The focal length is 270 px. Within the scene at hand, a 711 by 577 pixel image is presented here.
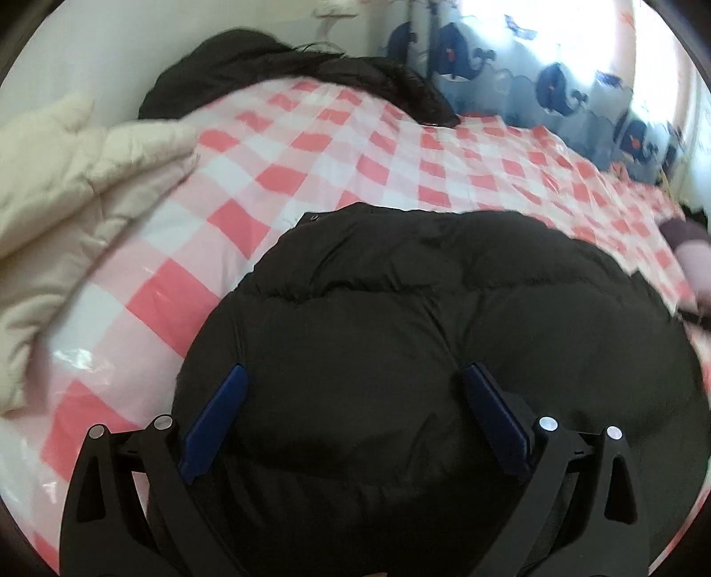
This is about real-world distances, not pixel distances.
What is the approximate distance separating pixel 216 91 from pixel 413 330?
0.53 metres

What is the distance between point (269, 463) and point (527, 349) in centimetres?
13.3

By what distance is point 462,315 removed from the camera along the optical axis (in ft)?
0.45

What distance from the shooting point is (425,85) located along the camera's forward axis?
1.923ft

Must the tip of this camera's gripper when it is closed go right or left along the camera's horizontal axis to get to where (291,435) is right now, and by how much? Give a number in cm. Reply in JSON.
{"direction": "left", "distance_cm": 2.5}

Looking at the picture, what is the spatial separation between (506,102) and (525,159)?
0.35 m

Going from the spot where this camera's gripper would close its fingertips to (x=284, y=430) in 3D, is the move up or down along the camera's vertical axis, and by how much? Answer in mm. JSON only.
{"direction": "down", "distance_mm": 25}

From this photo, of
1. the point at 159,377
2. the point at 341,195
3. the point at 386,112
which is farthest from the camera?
the point at 386,112

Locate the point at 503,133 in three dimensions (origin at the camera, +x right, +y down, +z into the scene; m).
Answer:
(0.441, -0.454, 0.617)

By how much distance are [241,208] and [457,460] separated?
278mm

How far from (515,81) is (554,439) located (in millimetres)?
1055

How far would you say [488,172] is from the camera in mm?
482

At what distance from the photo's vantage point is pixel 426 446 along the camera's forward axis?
0.10 metres

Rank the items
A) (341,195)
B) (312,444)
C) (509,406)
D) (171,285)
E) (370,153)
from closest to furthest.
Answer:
(509,406) → (312,444) → (171,285) → (341,195) → (370,153)

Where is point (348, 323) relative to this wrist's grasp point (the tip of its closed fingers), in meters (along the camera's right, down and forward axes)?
(-0.002, -0.018, 0.005)

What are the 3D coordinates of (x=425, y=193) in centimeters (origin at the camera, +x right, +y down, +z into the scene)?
(11.3, -15.0, 40.1)

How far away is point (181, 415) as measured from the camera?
0.237ft

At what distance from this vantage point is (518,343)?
0.12 m

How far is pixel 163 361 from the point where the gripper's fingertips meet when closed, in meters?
0.12

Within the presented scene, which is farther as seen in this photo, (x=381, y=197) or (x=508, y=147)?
(x=508, y=147)

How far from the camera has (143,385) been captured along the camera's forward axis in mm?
120

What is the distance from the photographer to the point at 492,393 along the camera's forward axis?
0.09m

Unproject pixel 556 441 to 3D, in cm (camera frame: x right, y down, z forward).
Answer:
(6.0, 4.5, 5.4)

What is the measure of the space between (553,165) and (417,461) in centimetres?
78.1

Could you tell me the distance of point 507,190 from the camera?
441 mm

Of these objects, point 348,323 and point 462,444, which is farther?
point 348,323

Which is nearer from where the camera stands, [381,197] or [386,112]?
[381,197]
